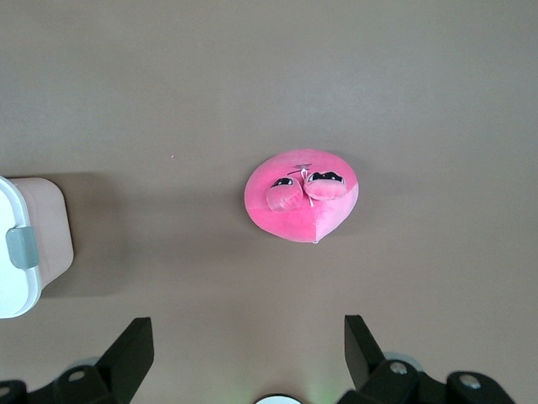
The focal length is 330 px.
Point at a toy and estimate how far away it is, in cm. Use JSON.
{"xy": [301, 195], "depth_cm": 44.1}
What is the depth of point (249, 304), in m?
0.668
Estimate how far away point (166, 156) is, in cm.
61.7
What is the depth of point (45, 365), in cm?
71.7
